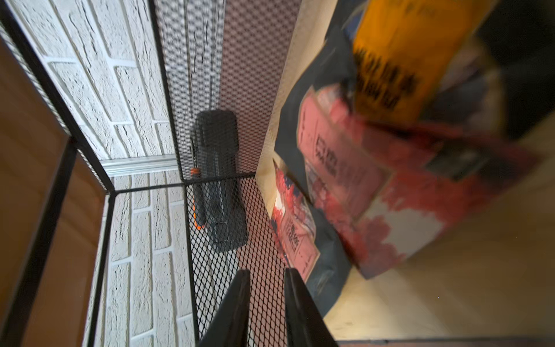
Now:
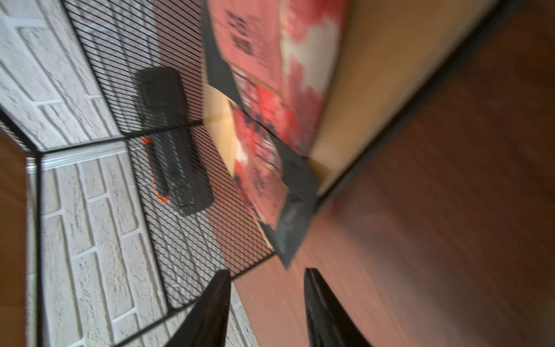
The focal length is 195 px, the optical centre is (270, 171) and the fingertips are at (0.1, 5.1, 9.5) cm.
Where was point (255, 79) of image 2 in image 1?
[329, 188]
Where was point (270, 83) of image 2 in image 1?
[345, 204]
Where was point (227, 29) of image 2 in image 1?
[313, 143]
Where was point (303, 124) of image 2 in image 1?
[372, 260]
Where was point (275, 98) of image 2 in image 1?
[347, 216]
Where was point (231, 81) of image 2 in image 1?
[302, 166]
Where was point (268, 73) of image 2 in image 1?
[346, 198]
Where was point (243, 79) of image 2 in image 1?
[314, 175]
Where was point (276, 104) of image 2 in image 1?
[346, 220]
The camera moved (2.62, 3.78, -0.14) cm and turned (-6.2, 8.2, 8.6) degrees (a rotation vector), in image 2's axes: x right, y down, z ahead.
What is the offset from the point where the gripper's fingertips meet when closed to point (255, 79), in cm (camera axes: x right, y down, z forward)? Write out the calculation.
Match in image 1: (329, 188)
Lens distortion: small, but non-square pixels can throw off triangulation
Estimated depth ≈ 9.7 cm
Right of the camera ≈ -0.7 cm
Down from the camera ≈ -4.3 cm
Offset = (right, down, depth) − fingertips = (-0.7, -4.3, 9.7) − (0.1, 5.1, 9.5) = (-0.8, -9.4, 0.2) cm
Between the fingers? no
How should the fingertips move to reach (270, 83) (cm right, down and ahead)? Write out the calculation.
Match in image 1: (345, 204)
Lens distortion: small, but non-square pixels can throw off triangulation
Estimated depth ≈ 9.0 cm
Right of the camera ≈ 0.0 cm
Down from the camera ≈ -3.8 cm
Offset = (right, down, depth) − fingertips = (0.0, -3.8, 9.0) − (0.1, 5.1, 9.5) = (-0.1, -8.9, -0.5) cm
Between the fingers? no
